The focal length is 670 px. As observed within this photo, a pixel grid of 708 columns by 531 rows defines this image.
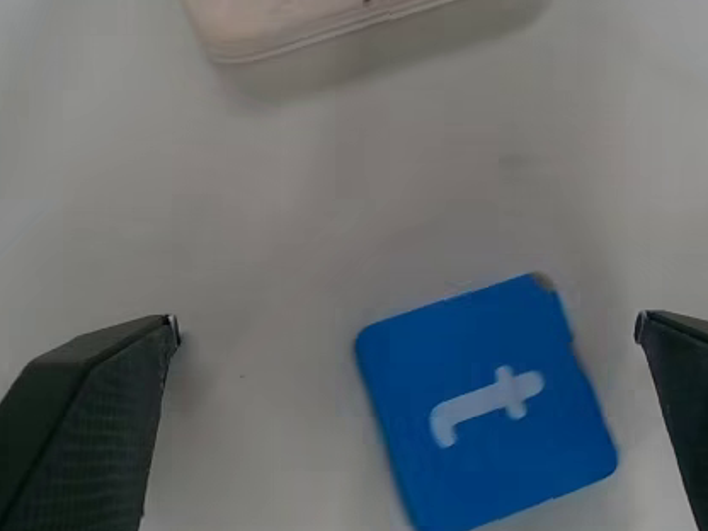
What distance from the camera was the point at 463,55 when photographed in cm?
11.3

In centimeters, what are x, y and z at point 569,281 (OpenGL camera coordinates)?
(3.4, -0.3, -10.6)

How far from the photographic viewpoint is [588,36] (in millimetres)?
116

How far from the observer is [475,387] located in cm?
9.4

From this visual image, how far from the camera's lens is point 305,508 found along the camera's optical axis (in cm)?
9.7

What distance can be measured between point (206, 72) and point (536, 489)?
8.2 centimetres

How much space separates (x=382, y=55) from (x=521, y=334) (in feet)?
0.17

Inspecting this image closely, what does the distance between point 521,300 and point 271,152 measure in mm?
46

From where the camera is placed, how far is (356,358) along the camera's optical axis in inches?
3.97

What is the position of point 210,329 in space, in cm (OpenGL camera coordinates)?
(-2.2, -1.0, -10.5)

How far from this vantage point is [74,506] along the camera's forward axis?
0.07m

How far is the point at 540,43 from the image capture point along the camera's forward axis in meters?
0.12

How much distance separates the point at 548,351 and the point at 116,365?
0.06 metres

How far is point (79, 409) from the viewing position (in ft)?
0.23

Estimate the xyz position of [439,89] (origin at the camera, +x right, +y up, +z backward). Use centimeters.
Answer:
(1.4, 2.9, -11.2)

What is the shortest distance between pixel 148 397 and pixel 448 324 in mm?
43

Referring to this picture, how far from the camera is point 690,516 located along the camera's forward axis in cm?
9.4

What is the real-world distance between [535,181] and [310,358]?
0.05 metres
